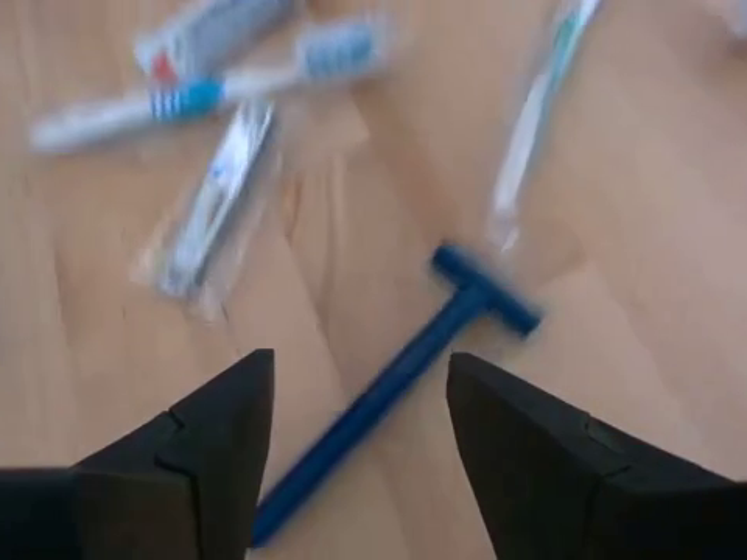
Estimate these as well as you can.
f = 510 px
The toothbrush at x=340, y=52: still ahead of the fingertips after they advance 0.07 m in the direction they face? Yes or no?
=> Yes.
Point the gripper at the toothbrush at x=340, y=52: going by the camera picture, up or down?
=> Up.
